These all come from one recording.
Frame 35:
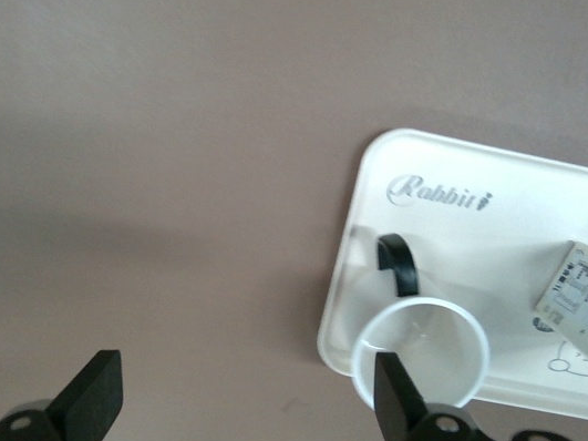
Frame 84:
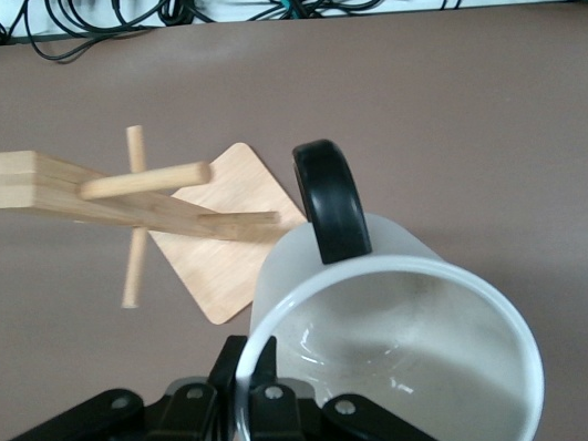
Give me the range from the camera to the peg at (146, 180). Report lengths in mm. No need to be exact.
around 186 millimetres

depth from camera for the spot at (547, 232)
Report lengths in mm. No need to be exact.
around 463 millimetres

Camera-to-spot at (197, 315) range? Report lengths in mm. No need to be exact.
around 503 millimetres

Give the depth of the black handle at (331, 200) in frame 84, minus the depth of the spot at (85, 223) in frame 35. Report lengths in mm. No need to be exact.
-230 millimetres

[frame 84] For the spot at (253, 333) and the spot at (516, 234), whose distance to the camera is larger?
the spot at (516, 234)

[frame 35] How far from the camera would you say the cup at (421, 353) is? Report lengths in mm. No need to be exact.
around 384 millimetres

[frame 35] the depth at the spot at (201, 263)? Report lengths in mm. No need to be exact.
around 370 millimetres

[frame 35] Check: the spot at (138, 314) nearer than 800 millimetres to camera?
yes

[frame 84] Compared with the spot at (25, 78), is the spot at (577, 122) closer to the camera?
yes

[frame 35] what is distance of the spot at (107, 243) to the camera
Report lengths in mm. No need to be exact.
around 361 millimetres

